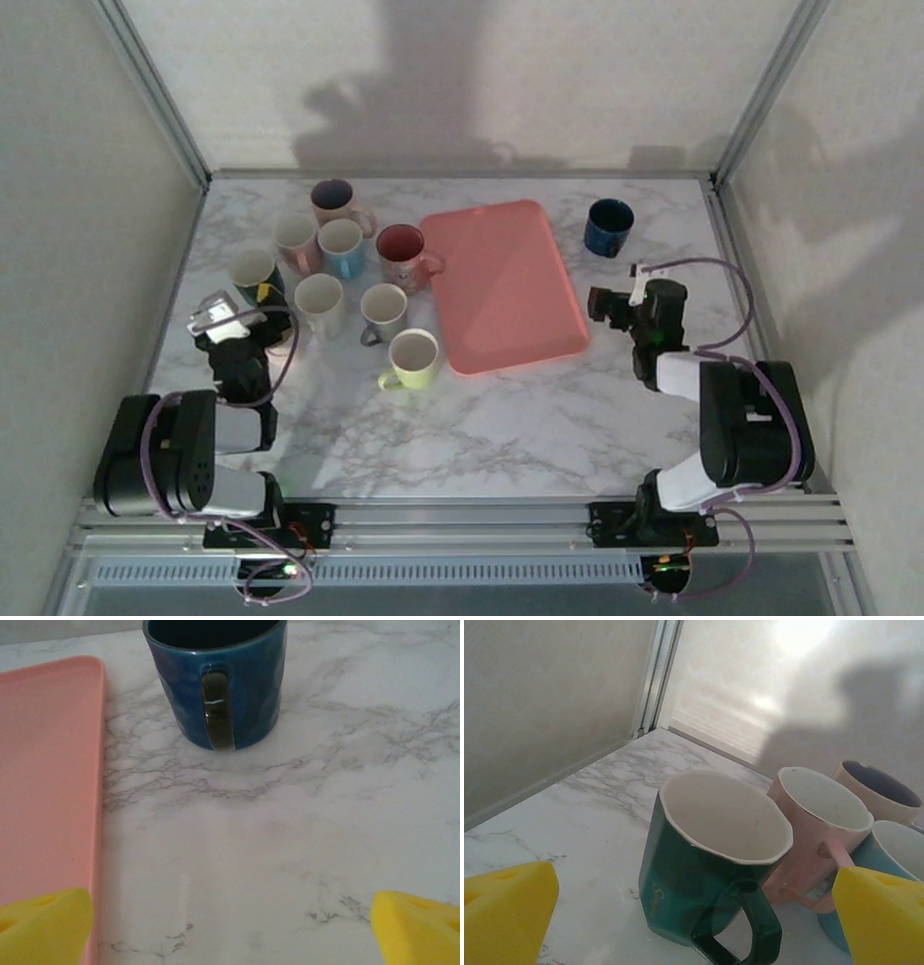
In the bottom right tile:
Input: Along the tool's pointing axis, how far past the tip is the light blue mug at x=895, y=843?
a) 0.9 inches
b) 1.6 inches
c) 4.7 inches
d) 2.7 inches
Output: c
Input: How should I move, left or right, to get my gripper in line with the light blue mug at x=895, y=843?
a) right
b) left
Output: a
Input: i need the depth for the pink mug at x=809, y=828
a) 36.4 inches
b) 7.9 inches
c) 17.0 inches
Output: b
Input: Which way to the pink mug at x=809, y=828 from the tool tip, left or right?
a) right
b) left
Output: a
